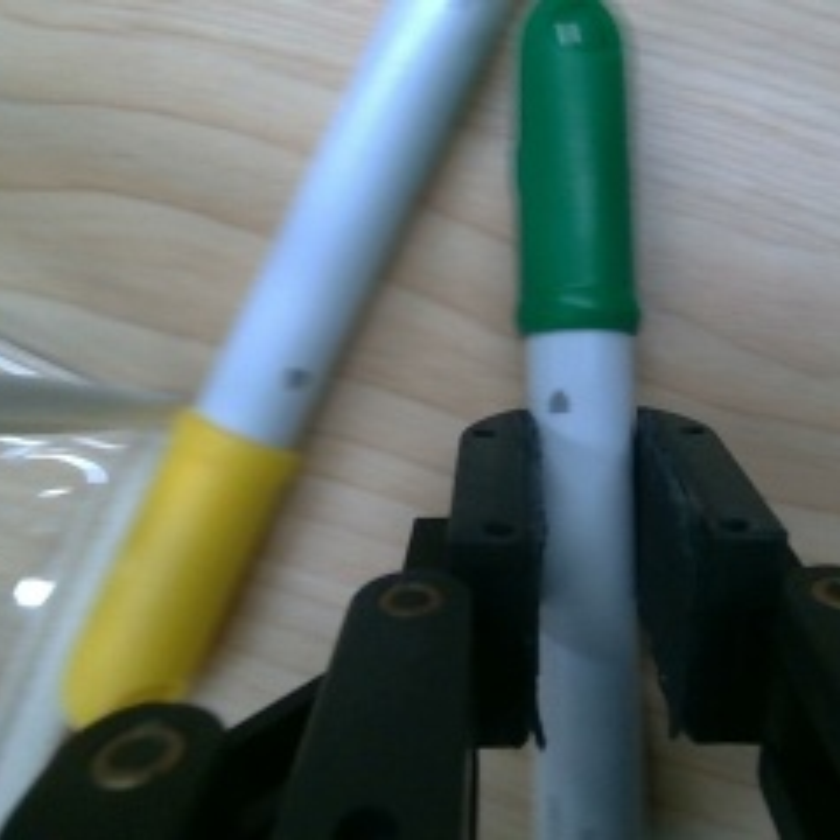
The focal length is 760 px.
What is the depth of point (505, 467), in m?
0.08
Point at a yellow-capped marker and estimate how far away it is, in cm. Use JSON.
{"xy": [173, 561], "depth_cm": 10.5}
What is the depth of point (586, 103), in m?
0.09
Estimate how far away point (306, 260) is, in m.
0.11
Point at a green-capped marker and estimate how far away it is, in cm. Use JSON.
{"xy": [579, 194], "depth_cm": 8.5}
